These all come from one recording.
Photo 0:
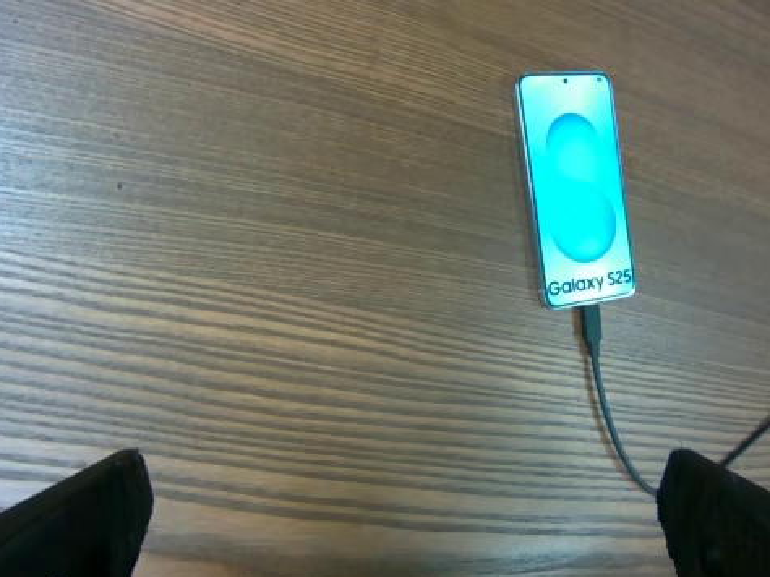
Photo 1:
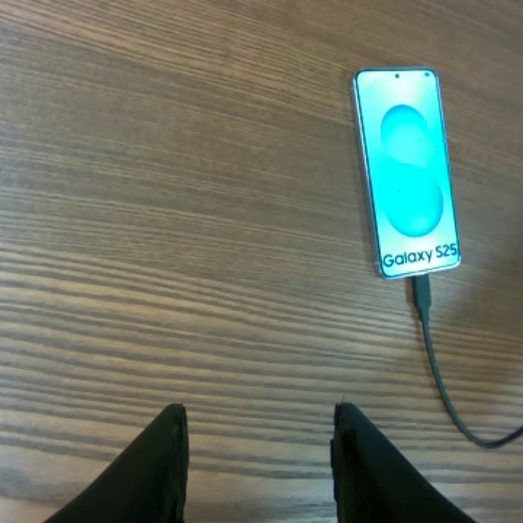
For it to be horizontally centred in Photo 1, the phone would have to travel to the left.
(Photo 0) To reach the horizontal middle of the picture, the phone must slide left.
